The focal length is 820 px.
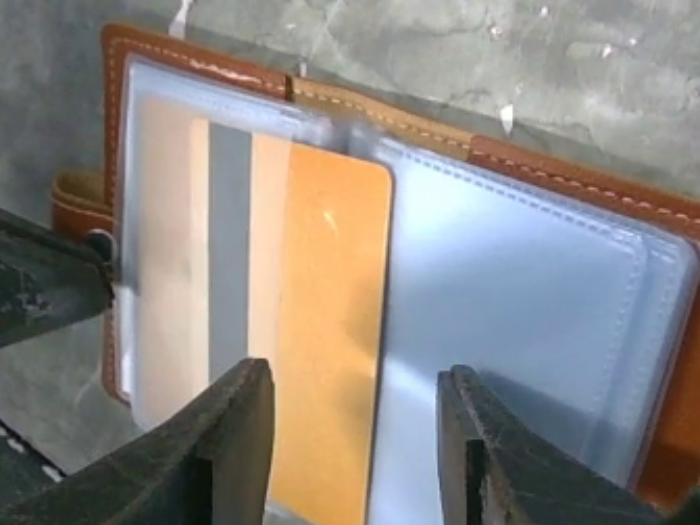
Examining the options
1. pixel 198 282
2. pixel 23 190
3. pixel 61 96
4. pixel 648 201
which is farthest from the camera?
pixel 23 190

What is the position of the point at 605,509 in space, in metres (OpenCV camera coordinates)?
(0.025, 0.024, 0.078)

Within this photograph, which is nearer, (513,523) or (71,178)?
(513,523)

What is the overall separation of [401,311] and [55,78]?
0.12 m

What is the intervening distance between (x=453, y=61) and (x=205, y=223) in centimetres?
6.9

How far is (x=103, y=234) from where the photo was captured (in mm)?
211

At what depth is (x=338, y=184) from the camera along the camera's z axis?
6.26 inches

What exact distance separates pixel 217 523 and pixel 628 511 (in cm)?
5.1

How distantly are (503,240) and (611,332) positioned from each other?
0.02 meters

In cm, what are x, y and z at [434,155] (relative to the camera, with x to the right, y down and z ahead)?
(1.5, -1.9, 14.5)

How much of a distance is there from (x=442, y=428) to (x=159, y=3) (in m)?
0.12

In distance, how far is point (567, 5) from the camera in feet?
0.43

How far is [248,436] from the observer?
12.8 cm

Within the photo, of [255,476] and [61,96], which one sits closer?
[255,476]

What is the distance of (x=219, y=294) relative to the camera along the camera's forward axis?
18.9 centimetres

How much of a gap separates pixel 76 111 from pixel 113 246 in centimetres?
4.0

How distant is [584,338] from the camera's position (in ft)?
0.43

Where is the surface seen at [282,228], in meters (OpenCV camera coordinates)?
(-0.014, -0.007, 0.171)

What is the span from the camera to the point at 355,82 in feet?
0.53

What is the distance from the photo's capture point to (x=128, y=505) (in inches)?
3.30

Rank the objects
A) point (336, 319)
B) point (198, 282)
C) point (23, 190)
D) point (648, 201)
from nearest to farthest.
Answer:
1. point (648, 201)
2. point (336, 319)
3. point (198, 282)
4. point (23, 190)

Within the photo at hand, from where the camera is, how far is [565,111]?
137 millimetres

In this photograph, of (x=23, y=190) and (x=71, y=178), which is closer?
(x=71, y=178)
